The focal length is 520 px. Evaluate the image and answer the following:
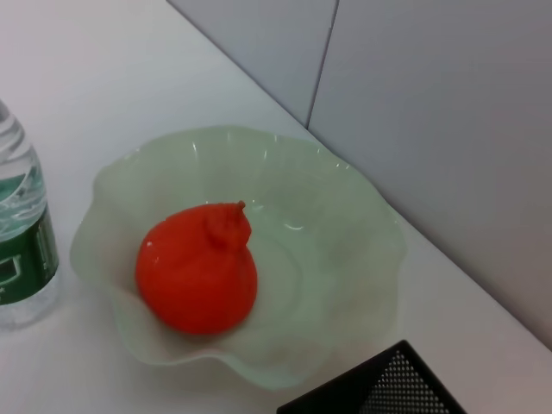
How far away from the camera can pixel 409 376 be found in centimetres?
24.5

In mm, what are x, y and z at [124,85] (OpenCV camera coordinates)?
(-164, -128, 547)

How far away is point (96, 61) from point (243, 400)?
1.342ft

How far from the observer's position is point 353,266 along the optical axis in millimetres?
391

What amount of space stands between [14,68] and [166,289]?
1.151 ft

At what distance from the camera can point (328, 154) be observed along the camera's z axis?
1.397 ft

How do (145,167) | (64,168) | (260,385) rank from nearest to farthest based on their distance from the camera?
(260,385)
(145,167)
(64,168)

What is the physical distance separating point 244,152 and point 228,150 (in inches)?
0.53

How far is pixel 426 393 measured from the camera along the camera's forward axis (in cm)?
23.9

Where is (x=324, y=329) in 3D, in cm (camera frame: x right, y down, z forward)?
(3.0, 8.5, 36.4)

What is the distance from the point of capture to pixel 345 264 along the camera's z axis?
39.8cm

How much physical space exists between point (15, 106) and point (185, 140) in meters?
0.196

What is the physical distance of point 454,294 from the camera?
1.376 feet

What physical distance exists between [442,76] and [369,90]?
7.8cm

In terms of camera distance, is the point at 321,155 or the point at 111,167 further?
the point at 321,155

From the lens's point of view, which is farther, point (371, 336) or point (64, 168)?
point (64, 168)

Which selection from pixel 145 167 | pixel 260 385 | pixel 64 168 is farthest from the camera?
pixel 64 168

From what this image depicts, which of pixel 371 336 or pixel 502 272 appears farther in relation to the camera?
pixel 502 272

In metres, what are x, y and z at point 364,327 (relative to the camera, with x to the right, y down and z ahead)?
(0.055, 0.080, 0.352)

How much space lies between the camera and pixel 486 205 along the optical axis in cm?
40.4

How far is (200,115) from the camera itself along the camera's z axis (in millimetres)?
534

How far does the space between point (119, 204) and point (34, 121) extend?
183mm

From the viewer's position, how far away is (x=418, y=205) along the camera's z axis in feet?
1.509
